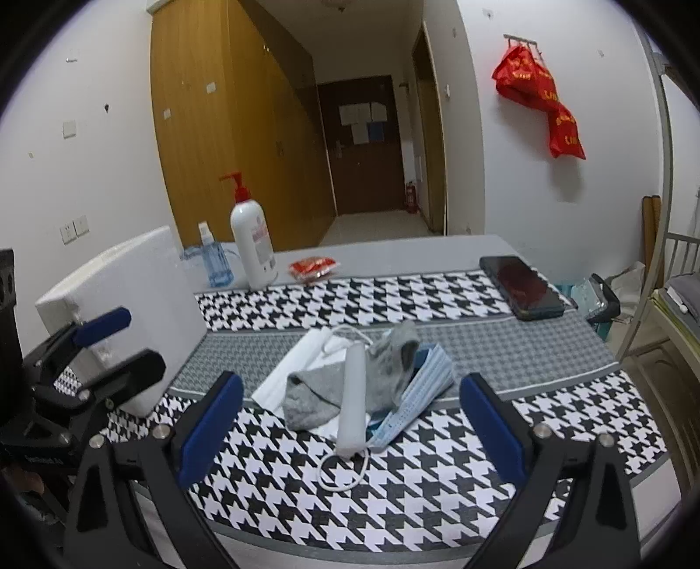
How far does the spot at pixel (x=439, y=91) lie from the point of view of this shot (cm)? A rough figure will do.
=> That's 144 cm.
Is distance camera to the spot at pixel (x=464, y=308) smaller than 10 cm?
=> no
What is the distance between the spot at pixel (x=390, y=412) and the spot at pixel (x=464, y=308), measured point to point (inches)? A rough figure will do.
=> 7 in or so.
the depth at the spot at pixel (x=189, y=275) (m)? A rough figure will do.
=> Approximately 0.58 m.
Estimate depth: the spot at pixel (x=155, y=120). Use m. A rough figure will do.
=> It's roughly 1.09 m from the lens.
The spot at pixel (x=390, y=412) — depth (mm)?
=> The camera is 180 mm from the spot at pixel (x=390, y=412).
